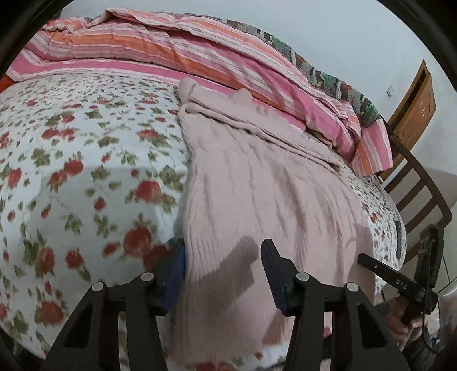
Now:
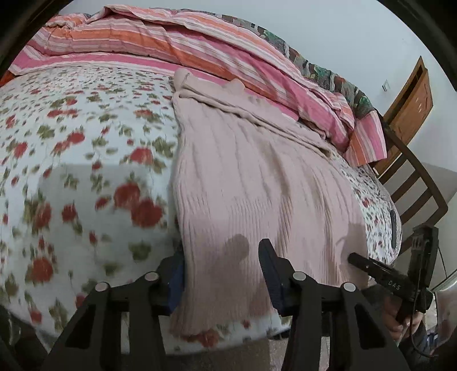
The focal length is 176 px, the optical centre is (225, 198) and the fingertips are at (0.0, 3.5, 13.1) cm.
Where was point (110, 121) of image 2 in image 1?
[111, 147]
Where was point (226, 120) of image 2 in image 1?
[236, 137]
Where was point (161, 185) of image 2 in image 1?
[171, 227]
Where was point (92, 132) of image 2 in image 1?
[92, 160]
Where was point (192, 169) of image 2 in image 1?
[203, 203]
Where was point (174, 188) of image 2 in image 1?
[184, 229]
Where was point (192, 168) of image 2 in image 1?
[203, 202]
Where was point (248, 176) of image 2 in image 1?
[261, 207]
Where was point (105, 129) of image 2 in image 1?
[106, 156]
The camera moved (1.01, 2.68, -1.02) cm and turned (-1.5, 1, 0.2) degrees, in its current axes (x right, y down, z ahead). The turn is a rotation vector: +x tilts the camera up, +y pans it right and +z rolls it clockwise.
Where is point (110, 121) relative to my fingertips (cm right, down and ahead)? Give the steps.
Same point in image 1: (111, 147)
Lens distortion: too large to triangulate
Estimated depth ~ 13.4 cm
Right of the camera ~ -11.3 cm
Down from the camera ~ -7.6 cm
From the fingertips = (right, down, depth) - fingertips = (-11.3, -7.6, 13.4) - (0.0, 3.5, 13.1) = (-11.3, -11.1, 0.3) cm
Between the fingers? no
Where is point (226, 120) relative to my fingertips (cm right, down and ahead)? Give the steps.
Same point in image 1: (236, 137)
Lens distortion: too large to triangulate
Estimated depth ~ 23.5 cm
Right of the camera ~ 0.1 cm
Down from the camera ~ -11.3 cm
From the fingertips = (right, down, depth) - fingertips = (0.1, -11.3, 23.5) - (0.0, 3.5, 13.1) = (0.1, -14.8, 10.4) cm
Between the fingers? no
